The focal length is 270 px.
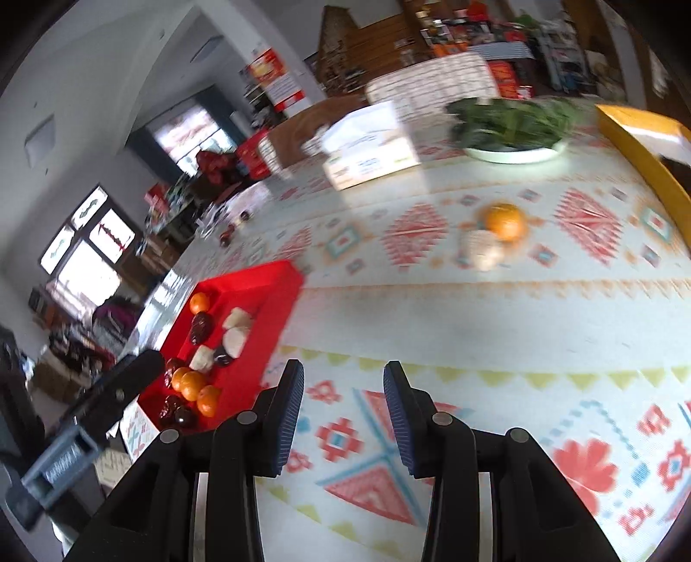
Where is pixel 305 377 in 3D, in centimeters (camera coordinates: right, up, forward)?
(-3.1, -6.7, 21.8)

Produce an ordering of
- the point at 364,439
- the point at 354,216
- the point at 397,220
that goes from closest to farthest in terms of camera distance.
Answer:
the point at 364,439 < the point at 397,220 < the point at 354,216

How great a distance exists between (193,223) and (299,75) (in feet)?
9.123

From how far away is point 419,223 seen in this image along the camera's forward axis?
26.6 cm

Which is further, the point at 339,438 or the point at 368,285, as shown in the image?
the point at 368,285

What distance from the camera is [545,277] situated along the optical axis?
0.155 metres

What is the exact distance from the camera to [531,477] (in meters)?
0.046

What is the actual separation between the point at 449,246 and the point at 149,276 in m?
5.178

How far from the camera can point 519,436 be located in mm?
61

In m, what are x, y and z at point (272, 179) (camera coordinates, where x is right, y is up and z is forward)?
(-0.221, 0.381, 0.767)

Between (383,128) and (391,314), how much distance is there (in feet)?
0.984

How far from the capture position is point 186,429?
0.788 feet

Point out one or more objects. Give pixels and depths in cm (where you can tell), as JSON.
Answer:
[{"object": "loose orange", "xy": [506, 221], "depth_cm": 17.6}, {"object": "yellow box", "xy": [648, 151]}, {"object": "tissue box", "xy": [367, 147], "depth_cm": 34.6}, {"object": "red tray", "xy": [276, 298], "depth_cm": 26.6}]

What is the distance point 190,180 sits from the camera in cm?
315.6

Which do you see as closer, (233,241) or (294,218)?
(294,218)

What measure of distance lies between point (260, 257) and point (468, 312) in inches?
13.25

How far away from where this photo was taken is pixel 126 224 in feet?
11.845

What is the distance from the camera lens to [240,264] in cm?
44.9
